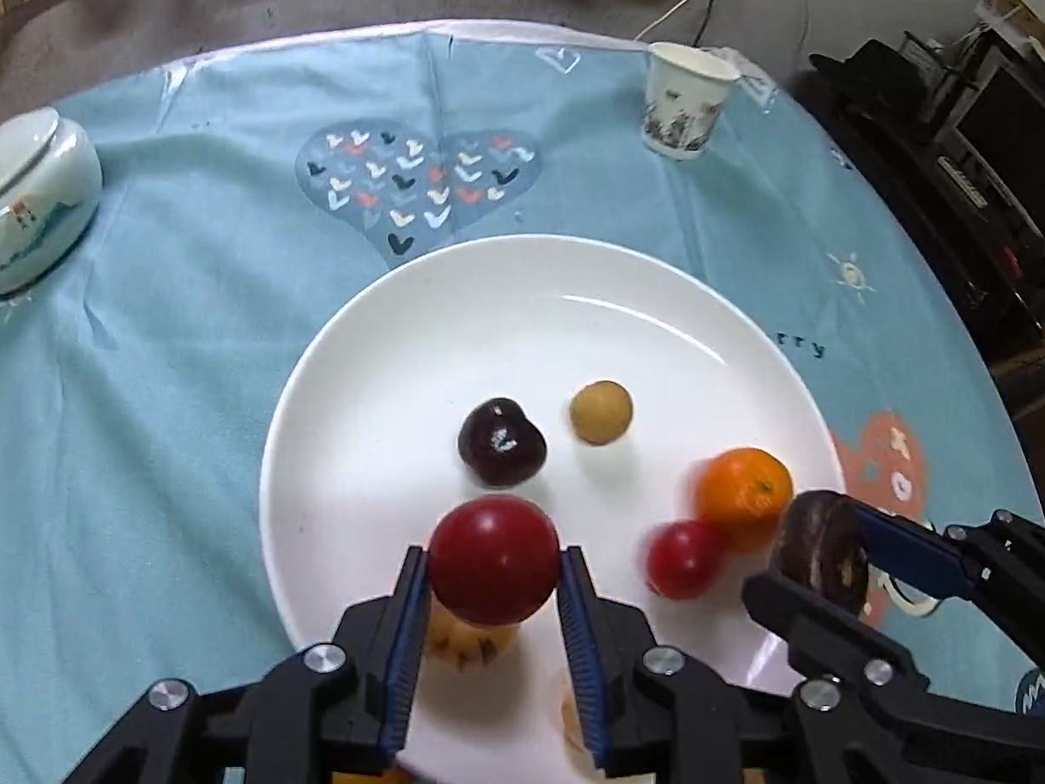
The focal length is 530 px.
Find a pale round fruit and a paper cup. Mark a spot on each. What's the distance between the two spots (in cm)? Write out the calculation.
Pale round fruit: at (603, 410), depth: about 22.1 cm
Paper cup: at (689, 80), depth: about 29.8 cm
Offset across the image: about 25.7 cm
Depth offset = 29.8 - 22.1 = 7.7 cm
Straight-line distance = sqrt(offset across the image^2 + depth offset^2) = sqrt(25.7^2 + 7.7^2) = 26.8 cm
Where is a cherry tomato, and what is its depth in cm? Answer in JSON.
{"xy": [685, 556], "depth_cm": 19.0}
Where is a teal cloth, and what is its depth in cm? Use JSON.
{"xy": [93, 417], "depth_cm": 21.1}
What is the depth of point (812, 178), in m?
0.371
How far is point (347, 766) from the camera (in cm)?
6.6
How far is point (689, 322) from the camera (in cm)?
25.6
